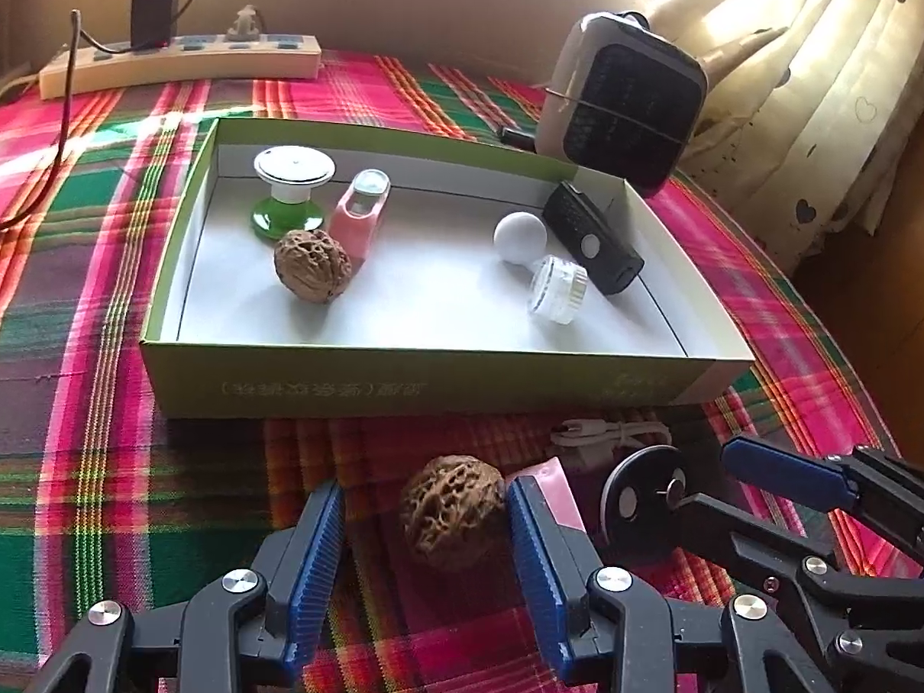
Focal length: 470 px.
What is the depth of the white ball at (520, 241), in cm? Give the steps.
Physical size ≈ 2.5 cm
Edges: (520, 211), (520, 264)
Size in pixels = 264 - 211 = 53 px
Depth = focal length × physical size / size in pixels = 470 × 2.5 / 53 = 22.2 cm
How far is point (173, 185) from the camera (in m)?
0.203
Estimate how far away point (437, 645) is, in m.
0.113
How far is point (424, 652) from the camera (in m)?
0.111
